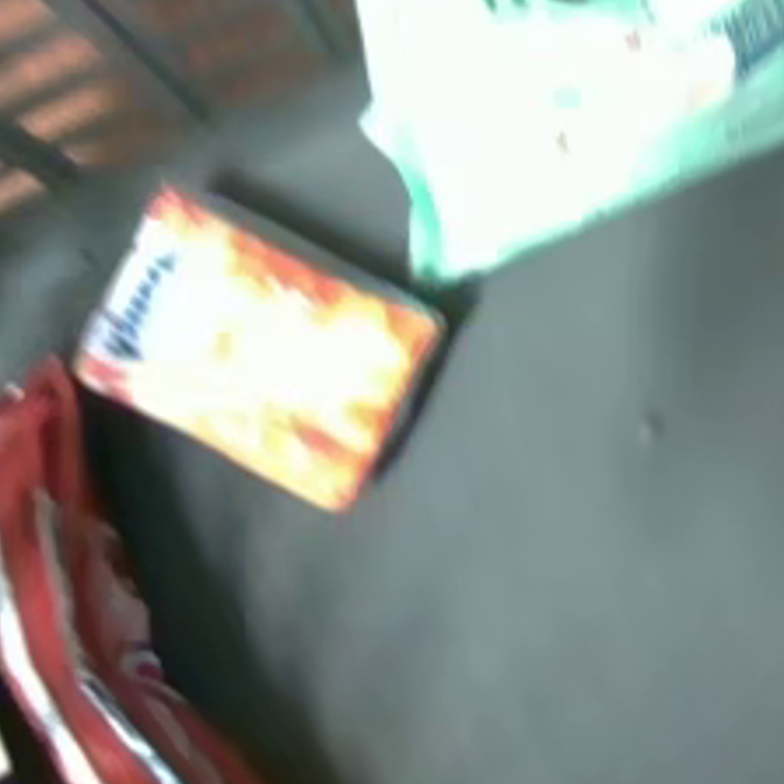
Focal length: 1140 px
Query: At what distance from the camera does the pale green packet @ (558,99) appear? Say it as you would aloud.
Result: two hundred fifty-seven millimetres
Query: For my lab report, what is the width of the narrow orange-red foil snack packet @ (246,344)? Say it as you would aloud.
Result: fifty-two millimetres
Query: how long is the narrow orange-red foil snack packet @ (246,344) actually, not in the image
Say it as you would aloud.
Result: seventy-five millimetres
